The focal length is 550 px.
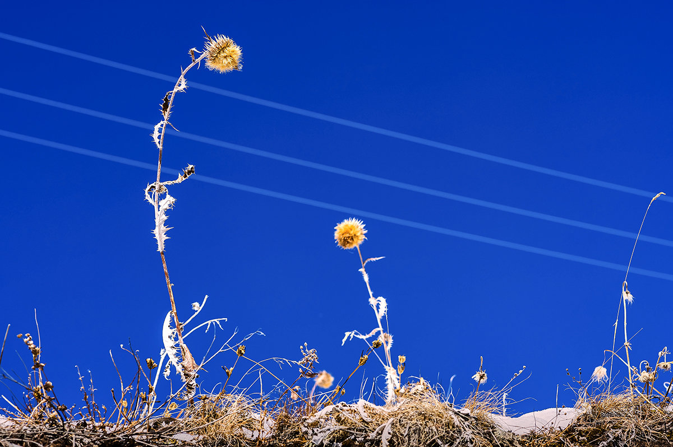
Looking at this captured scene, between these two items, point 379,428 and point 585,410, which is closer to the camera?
point 379,428

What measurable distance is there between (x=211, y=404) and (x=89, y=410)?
78cm

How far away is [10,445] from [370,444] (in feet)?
6.38

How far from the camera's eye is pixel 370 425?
3.44 metres

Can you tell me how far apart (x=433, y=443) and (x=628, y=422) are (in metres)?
1.55

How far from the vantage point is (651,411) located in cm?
402

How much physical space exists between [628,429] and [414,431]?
1.60 meters

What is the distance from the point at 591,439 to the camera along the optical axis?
381 cm

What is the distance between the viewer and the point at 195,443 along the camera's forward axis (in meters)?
3.38

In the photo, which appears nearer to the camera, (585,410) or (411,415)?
(411,415)

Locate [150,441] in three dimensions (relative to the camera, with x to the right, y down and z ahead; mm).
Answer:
(-1106, 1296, 3275)

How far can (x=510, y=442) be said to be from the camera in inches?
136

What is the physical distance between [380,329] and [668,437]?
206 centimetres

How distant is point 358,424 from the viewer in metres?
3.42

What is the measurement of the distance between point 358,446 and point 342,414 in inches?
11.1

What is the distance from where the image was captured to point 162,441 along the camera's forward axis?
3352mm

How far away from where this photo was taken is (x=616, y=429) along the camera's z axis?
12.4 feet

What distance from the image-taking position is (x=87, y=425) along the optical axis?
3.25m

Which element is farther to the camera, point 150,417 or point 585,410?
point 585,410

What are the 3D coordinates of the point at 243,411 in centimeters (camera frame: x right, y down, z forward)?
(-63, 128, 375)

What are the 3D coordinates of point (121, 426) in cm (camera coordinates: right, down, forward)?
(-133, 126, 340)
